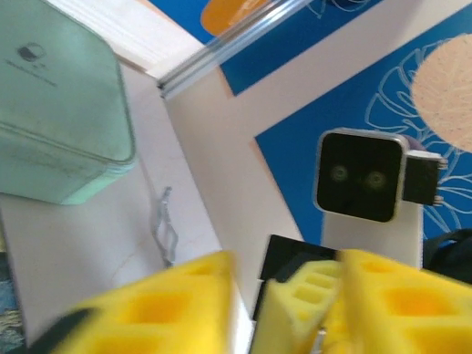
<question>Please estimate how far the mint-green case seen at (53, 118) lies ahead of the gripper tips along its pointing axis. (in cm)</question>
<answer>The mint-green case seen at (53, 118) lies ahead of the gripper tips, along the gripper axis, by 25.2 centimetres.</answer>
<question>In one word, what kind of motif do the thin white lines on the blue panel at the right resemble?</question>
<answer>Floral</answer>
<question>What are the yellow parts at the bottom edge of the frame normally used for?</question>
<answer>They look like gripper fingers, used for grasping and holding objects.</answer>
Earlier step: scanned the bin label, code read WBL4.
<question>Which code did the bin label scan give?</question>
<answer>The bin label scan gave WBL4.</answer>
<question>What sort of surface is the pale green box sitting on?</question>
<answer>It's sitting on a flat, whitish surface.</answer>
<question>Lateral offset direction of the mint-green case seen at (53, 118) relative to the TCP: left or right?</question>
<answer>To grasp the mint-green case seen at (53, 118), the jaws have to slide left.</answer>
